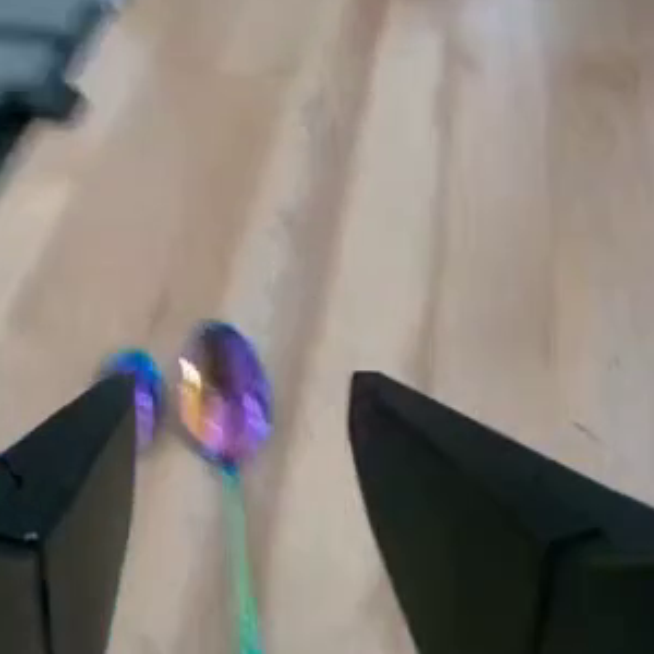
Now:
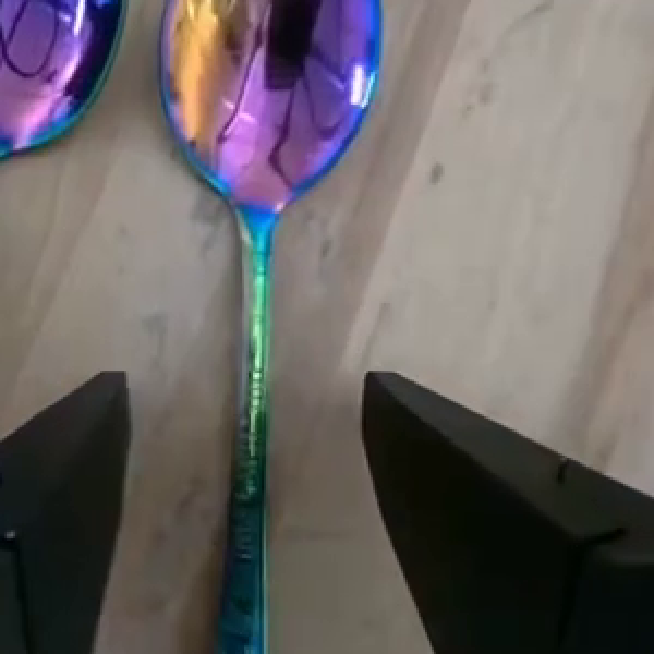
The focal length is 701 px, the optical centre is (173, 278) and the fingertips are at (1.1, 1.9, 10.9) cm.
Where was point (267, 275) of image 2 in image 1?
[238, 490]
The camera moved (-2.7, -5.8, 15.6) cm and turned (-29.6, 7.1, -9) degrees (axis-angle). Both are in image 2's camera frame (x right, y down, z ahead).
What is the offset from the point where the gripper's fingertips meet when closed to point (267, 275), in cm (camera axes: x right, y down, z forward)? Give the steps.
In image 1: (238, 490)
Lens distortion: small
With the camera's turn undone = (238, 490) rotated by (29.6, -7.1, 9) degrees = (144, 121)
Disparity in y = 121 - 275 = -154 px
Pixels from centre = 121 - 278 = -157 px
Depth = (focal length * move down - pixels from centre * move ahead) / disparity = (701 * (-5.8) - (-157) * 15.6) / (-154) = (-4065.8 - (-2449.2)) / (-154) = -1616.6 / (-154) = 10.5 cm
Right of the camera = (x - centre x) * depth / focal length = (267 - 173) * 10.5 / 701 = 1.4 cm
Down from the camera = (y - centre y) * depth / focal length = (275 - 278) * 10.5 / 701 = 0.0 cm
Offset = (right, down, depth) - fingertips = (1.4, 0.0, 10.5) - (1.1, 1.9, 10.9) = (0.3, -1.9, -0.4) cm
Between the fingers? no
